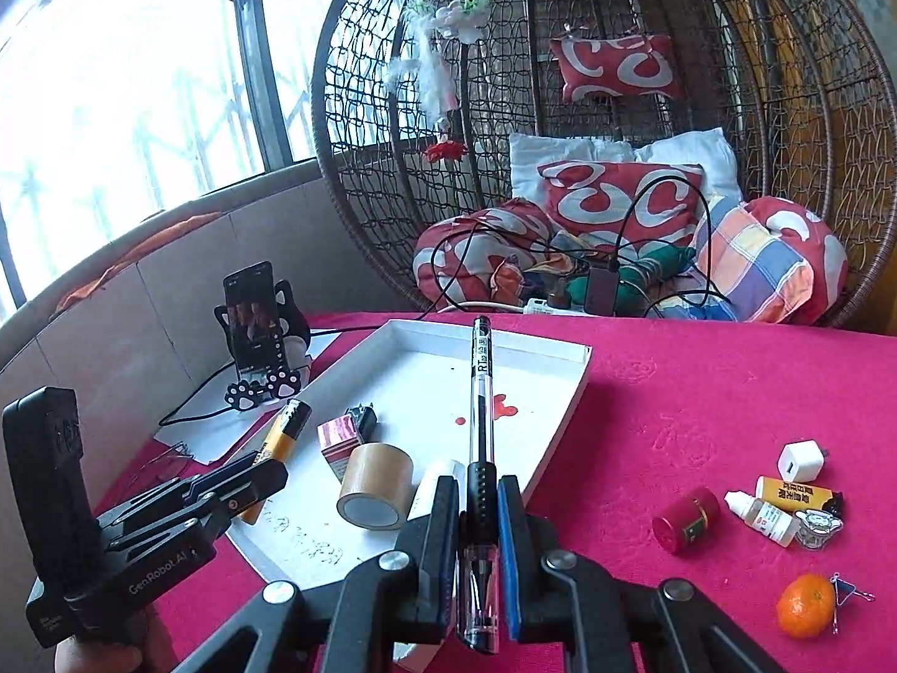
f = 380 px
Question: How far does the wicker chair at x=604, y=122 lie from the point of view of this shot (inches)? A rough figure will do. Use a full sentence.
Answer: The wicker chair at x=604, y=122 lies at roughly 32in from the camera.

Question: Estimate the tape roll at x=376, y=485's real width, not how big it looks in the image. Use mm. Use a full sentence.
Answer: The real width of the tape roll at x=376, y=485 is roughly 53mm.

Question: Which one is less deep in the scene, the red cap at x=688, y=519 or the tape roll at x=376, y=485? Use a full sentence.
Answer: When the red cap at x=688, y=519 and the tape roll at x=376, y=485 are compared by distance to the camera, the closer is the red cap.

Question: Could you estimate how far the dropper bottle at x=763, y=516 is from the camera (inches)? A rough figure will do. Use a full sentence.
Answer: In camera coordinates, the dropper bottle at x=763, y=516 has a depth of 7in.

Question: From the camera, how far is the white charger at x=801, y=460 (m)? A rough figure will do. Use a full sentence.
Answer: The distance from the camera to the white charger at x=801, y=460 is 0.20m.

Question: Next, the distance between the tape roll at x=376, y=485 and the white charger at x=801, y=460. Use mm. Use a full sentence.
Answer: The direct distance between the tape roll at x=376, y=485 and the white charger at x=801, y=460 works out to 309mm.

